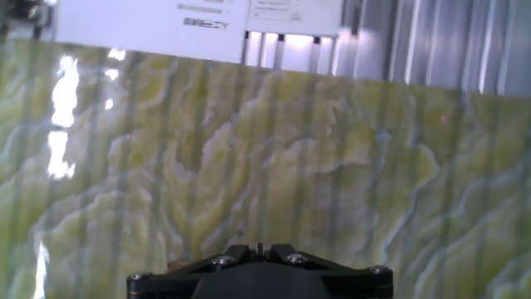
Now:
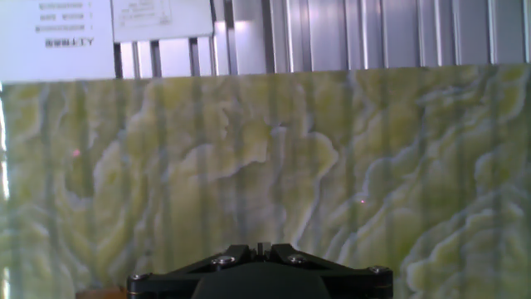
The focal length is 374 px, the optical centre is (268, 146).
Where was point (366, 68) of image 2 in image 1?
[481, 92]
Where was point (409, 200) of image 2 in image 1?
[503, 226]
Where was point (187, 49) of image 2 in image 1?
[310, 47]
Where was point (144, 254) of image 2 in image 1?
[237, 234]
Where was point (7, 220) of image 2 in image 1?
[116, 181]
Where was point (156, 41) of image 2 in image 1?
[283, 35]
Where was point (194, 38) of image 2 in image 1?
[318, 38]
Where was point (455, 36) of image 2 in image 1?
out of view
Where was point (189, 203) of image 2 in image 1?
[286, 192]
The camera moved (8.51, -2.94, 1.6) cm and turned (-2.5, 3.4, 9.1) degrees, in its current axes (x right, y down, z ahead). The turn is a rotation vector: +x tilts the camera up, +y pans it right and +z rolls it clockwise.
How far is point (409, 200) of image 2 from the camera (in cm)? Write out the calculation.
In image 1: (503, 226)
Lens distortion: small
Corrected for the turn = (503, 226) rotated by (2.5, -3.4, -9.1) degrees = (480, 172)
Shift in x = 480 - 409 = 71 px
Pixels from centre = 480 - 268 = 212 px
Depth = (focal length * move right - pixels from centre * move ahead) / shift = (374 * 8.51 - 212 * 1.6) / 71 = (3182.74 - 339.2) / 71 = 2843.54 / 71 = 40.0 cm
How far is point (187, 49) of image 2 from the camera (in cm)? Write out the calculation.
In image 1: (310, 47)
Lens distortion: small
Corrected for the turn = (310, 47) rotated by (2.5, -3.4, -9.1) degrees = (271, 26)
Shift in x = 271 - 187 = 84 px
Pixels from centre = 271 - 268 = 3 px
Depth = (focal length * move right - pixels from centre * move ahead) / shift = (374 * 8.51 - 3 * 1.6) / 84 = (3182.74 - 4.8) / 84 = 3177.94 / 84 = 37.8 cm
